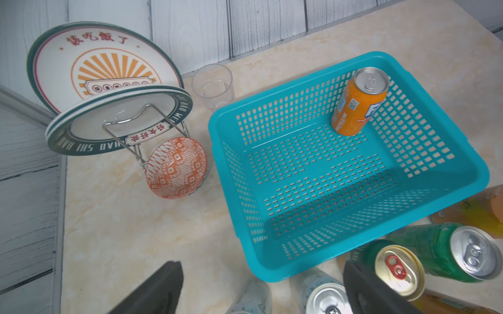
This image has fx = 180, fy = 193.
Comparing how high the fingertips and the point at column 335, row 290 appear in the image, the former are higher.
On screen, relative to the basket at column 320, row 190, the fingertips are lower.
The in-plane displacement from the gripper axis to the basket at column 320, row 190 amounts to 12.3 cm to the right and 10.7 cm down.
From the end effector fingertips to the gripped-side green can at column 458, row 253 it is 26.1 cm.
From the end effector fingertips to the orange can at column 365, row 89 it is 30.1 cm.
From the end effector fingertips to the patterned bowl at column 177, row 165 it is 32.9 cm.
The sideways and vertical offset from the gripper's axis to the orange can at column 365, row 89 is 17.2 cm to the right and 6.3 cm up.
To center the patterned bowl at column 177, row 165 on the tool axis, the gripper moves 17.0 cm to the left and 7.9 cm down.
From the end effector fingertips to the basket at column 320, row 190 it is 27.7 cm.
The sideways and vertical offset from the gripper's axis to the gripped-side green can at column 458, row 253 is 23.3 cm to the right and 8.8 cm down.
